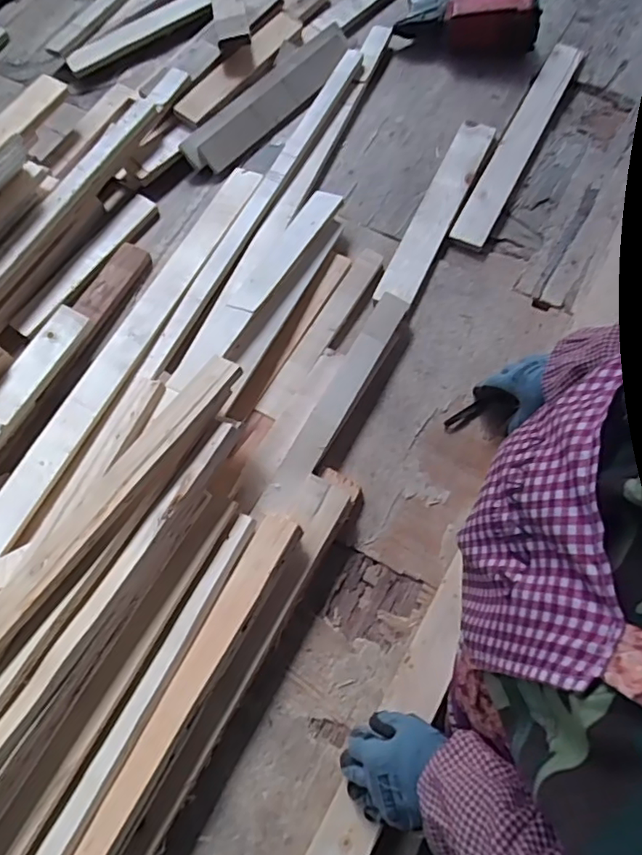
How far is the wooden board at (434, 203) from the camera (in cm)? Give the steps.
Edge pixels: (480, 123), (393, 296)
Real size: about 30.0 cm
Size in the image = sqrt((480 - 393)^2 + (296 - 123)^2) = 194 px
Focal length: about 570 px
Depth = focal length * real size / size in the image = 570 * 30.0 / 194 = 88.1 cm
